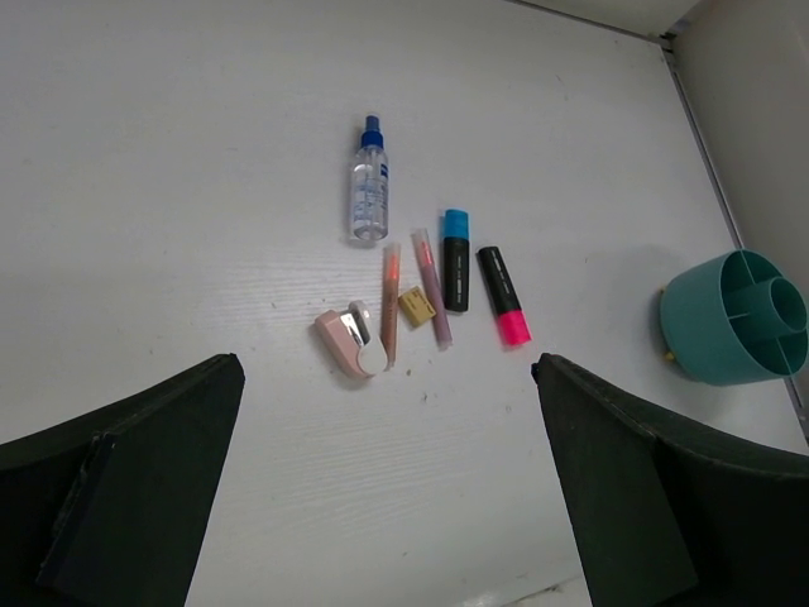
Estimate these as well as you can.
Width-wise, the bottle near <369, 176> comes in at thirty-four millimetres.
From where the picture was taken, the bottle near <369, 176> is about four hundred fifty-four millimetres away.
